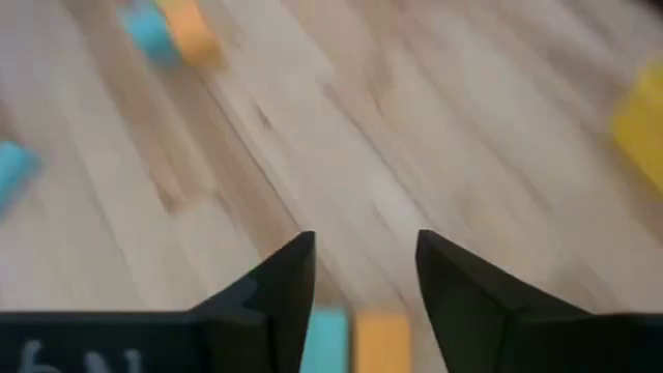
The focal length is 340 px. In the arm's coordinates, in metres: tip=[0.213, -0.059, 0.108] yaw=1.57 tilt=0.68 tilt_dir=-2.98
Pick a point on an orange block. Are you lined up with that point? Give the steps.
Orange block: pixel (383, 353)
Spot straight below the gripper: (376, 272)
Error right in the picture ≈ 0.003 m
Error up in the picture ≈ -0.049 m
Picture right, in the arm's axes = (cos(yaw), sin(yaw)) = (cos(1.57), sin(1.57)) = (0.001, 1.000)
Picture up, in the arm's axes = (-sin(yaw), cos(yaw)) = (-1.000, 0.001)
Move = error right · picture right + error up · picture up = 0.003 · (0.001, 1.000) + (-0.049) · (-1.000, 0.001) = (0.049, 0.003) m
New position = tip + move = (0.213, -0.059) + (0.049, 0.003) = (0.262, -0.056) m
Length of the move = √(0.049² + 0.003²) = 0.049 m
Lined up (within 0.02 m)? 0.049 ≥ 0.02, so no
